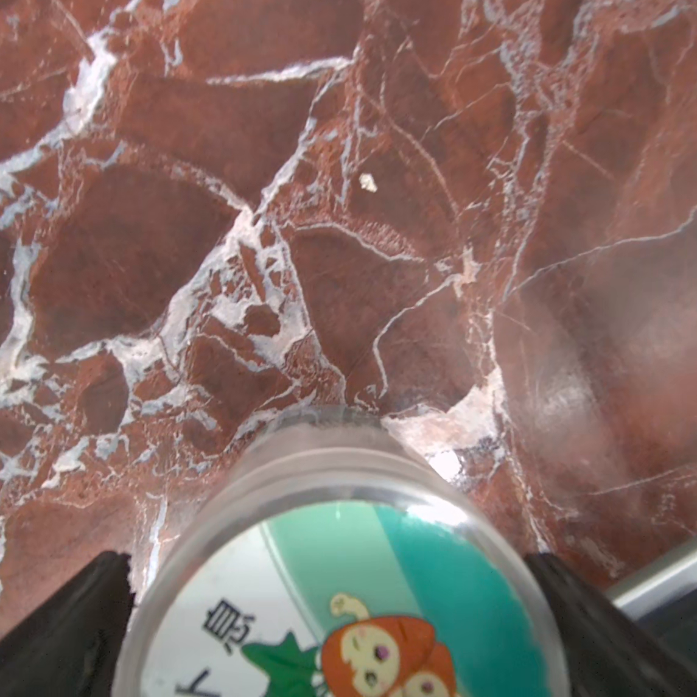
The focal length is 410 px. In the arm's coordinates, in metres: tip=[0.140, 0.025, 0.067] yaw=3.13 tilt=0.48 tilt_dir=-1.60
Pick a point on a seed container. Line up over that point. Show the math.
Seed container: pixel (340, 599)
Where the gripper would land: (326, 569)
Gap right in the picture ≈ 0.002 m
Gap up in the picture ≈ 0.009 m, ignoring height (the point only appears below the landing spot because of the viewpoint)
Picture right, in the arm's axes = (cos(yaw), sin(yaw)) = (cos(3.13), sin(3.13)) = (-1.000, 0.012)
Picture up, in the arm's axes = (-sin(yaw), cos(yaw)) = (-0.012, -1.000)
Move = gap right × picture right + gap up × picture up = 0.002 × (-1.000, 0.012) + 0.009 × (-0.012, -1.000) = (-0.002, -0.009) m
Goal = tip + move = (0.140, 0.025) + (-0.002, -0.009) = (0.138, 0.016) m
Distance to move = √((-0.002)² + (-0.009)²) = 0.009 m
Already lined up (within 0.02 m)? 0.009 < 0.02, so yes
